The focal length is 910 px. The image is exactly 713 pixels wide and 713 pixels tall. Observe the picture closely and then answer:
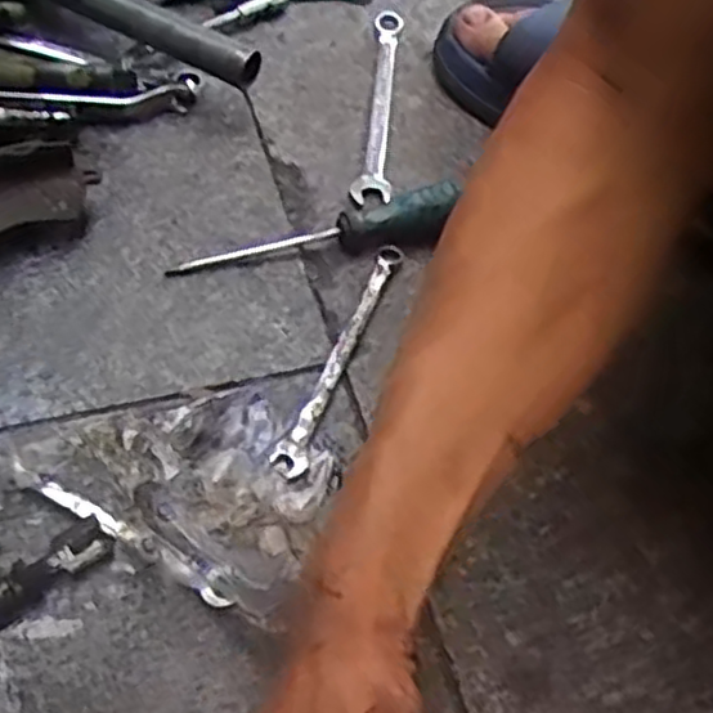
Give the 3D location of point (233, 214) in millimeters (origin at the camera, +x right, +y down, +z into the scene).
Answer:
(-72, -84, 532)

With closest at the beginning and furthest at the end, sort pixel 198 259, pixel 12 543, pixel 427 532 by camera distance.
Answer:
pixel 427 532 < pixel 12 543 < pixel 198 259

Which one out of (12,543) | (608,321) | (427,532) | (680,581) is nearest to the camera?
(427,532)

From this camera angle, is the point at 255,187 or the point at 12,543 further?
the point at 255,187

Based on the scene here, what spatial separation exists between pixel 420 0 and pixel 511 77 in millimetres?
109

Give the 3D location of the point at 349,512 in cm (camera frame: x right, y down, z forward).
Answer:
(-0.3, 5.5, 32.7)

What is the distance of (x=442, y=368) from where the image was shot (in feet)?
1.11

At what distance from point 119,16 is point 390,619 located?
43.0cm

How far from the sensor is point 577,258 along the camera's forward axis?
34.7 centimetres

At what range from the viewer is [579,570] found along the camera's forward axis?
456 mm

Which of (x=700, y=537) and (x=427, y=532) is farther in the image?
(x=700, y=537)

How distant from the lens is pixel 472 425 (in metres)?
0.34

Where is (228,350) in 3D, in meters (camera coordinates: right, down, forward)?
(-0.069, -0.003, 0.488)

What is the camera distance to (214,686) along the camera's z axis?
399 mm

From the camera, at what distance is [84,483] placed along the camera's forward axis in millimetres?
424

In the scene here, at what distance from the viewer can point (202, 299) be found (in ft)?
1.64

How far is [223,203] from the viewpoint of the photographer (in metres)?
0.54

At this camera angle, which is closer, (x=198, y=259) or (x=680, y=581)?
(x=680, y=581)

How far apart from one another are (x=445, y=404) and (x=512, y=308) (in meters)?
0.04

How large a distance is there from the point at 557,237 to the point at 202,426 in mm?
193

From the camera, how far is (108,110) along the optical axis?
0.56 metres

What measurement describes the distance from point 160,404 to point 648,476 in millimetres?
255
